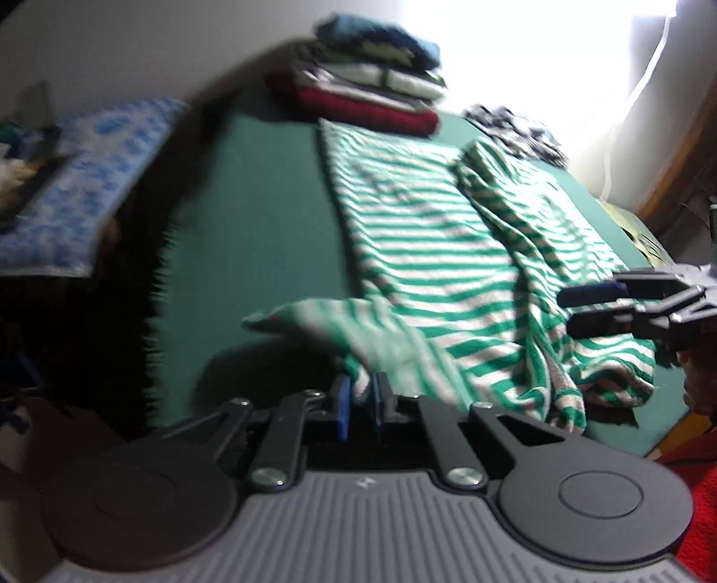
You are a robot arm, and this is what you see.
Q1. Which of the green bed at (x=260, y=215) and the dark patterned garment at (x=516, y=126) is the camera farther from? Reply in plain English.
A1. The dark patterned garment, I'd say.

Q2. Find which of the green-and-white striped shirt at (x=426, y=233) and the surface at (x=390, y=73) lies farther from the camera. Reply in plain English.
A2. The surface at (x=390, y=73) is further.

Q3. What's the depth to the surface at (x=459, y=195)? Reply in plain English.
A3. Somewhere near 404 mm.

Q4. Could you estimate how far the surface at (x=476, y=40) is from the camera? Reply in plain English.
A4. Roughly 582 mm.

